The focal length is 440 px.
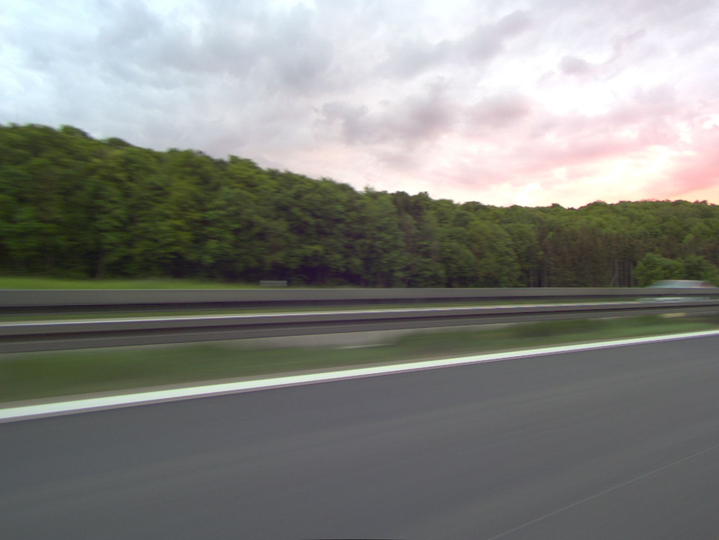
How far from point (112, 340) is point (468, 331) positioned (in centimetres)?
665

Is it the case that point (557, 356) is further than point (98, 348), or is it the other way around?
point (557, 356)

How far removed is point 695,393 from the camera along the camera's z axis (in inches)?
227

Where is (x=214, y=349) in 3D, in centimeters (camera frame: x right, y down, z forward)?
(-242, 128, 736)

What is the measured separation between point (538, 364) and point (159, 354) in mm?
6113

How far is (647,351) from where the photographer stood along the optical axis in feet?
28.7

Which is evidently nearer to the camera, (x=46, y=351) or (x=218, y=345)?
(x=46, y=351)

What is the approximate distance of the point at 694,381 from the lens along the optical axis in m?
6.48

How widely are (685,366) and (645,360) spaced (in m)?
0.60

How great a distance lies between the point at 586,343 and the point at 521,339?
1404 millimetres

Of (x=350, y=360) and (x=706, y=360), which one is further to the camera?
(x=706, y=360)

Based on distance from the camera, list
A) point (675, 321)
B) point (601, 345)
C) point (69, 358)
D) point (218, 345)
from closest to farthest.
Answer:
1. point (69, 358)
2. point (218, 345)
3. point (601, 345)
4. point (675, 321)

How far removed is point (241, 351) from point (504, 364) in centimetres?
432

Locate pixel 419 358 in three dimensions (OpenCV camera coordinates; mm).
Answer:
(1029, 1455, 7605)

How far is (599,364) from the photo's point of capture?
7.48 metres

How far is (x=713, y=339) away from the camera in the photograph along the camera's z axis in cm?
1071

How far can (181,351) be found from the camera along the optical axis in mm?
7723

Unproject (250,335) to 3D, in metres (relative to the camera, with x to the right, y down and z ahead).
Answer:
(-1.61, 0.93, 6.52)

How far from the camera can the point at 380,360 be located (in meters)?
7.25

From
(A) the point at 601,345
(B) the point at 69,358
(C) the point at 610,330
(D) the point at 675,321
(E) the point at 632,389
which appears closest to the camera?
(E) the point at 632,389

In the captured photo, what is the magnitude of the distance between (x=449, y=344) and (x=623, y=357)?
323 cm

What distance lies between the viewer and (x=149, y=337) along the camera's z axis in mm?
5877

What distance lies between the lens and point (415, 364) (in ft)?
23.1
